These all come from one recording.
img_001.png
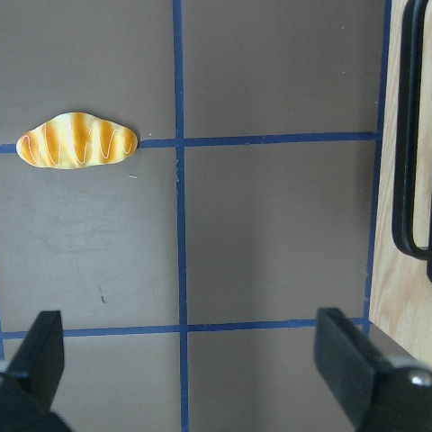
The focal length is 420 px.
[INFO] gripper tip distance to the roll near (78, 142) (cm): 34.6
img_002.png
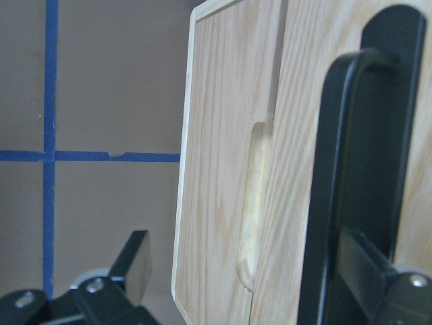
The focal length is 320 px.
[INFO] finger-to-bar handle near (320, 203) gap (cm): 4.3
